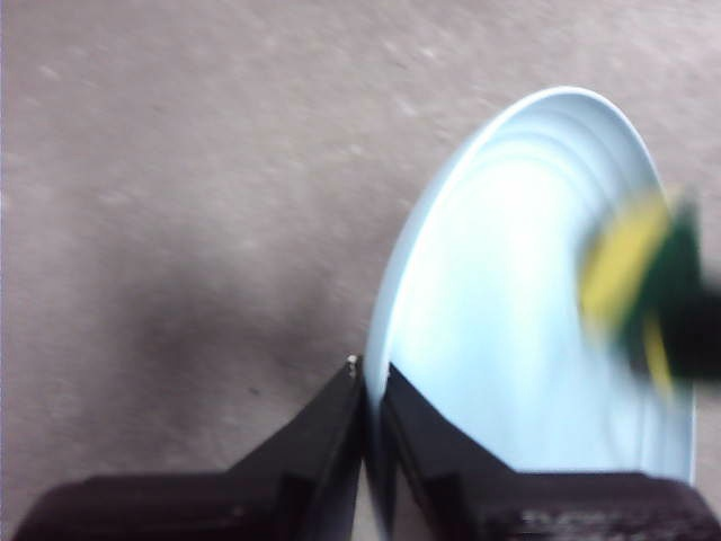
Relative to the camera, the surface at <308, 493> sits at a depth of 70 mm.
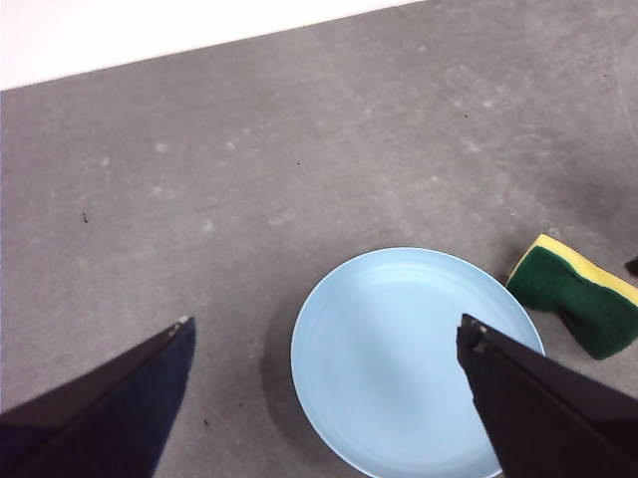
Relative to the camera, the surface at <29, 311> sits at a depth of 417 mm.
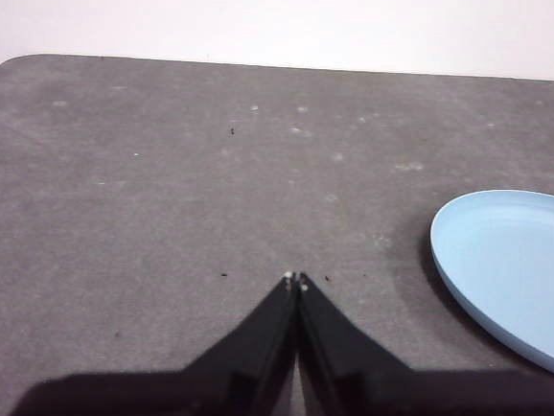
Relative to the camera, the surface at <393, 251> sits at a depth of 340 mm.
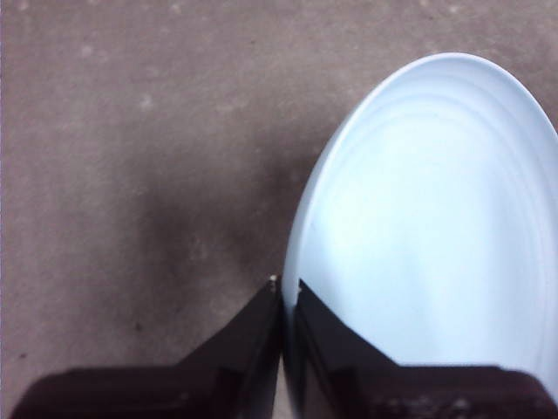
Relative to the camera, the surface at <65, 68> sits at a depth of 370 mm.
